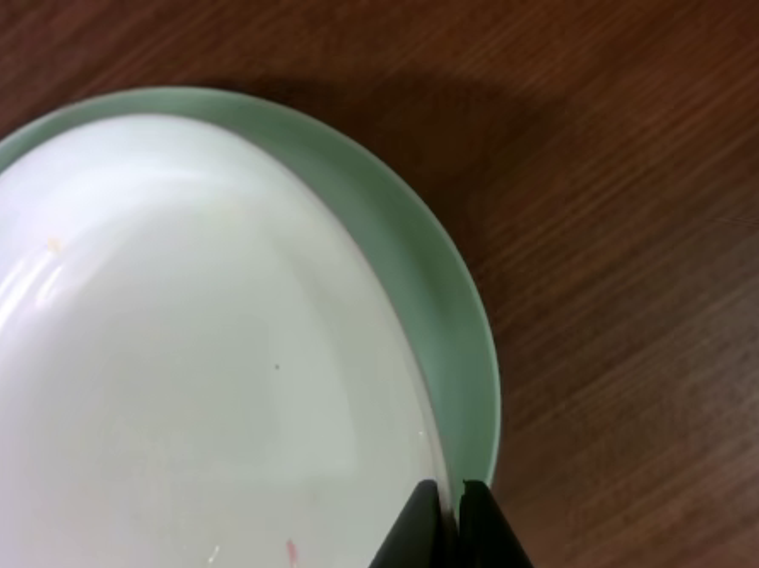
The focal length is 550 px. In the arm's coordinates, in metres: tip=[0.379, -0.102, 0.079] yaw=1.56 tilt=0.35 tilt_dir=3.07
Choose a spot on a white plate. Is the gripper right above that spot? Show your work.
White plate: at (169, 374)
Where the gripper would land: (446, 393)
Error right in the image: about -0.067 m
Error up in the image: about 0.014 m
Image right, in the arm's axes = (cos(yaw), sin(yaw)) = (cos(1.56), sin(1.56)) = (0.011, 1.000)
Image up, in the arm's axes = (-sin(yaw), cos(yaw)) = (-1.000, 0.011)
Move = error right * image right + error up * image up = -0.067 * (0.011, 1.000) + 0.014 * (-1.000, 0.011) = (-0.015, -0.067) m
Target = tip + move = (0.379, -0.102) + (-0.015, -0.067) = (0.364, -0.169) m
Distance to move = sqrt((-0.015)^2 + (-0.067)^2) = 0.069 m
Lined up (within 0.02 m)? 0.069 >= 0.02, so no
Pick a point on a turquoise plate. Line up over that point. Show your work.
Turquoise plate: at (453, 342)
Where the gripper would land: (446, 393)
Error right in the image: about 0.002 m
Error up in the image: about 0.016 m
Image right, in the arm's axes = (cos(yaw), sin(yaw)) = (cos(1.56), sin(1.56)) = (0.011, 1.000)
Image up, in the arm's axes = (-sin(yaw), cos(yaw)) = (-1.000, 0.011)
Move = error right * image right + error up * image up = 0.002 * (0.011, 1.000) + 0.016 * (-1.000, 0.011) = (-0.016, 0.002) m
Target = tip + move = (0.379, -0.102) + (-0.016, 0.002) = (0.363, -0.100) m
Distance to move = sqrt((-0.016)^2 + 0.002^2) = 0.016 m
Already lined up (within 0.02 m)? 0.016 < 0.02, so yes
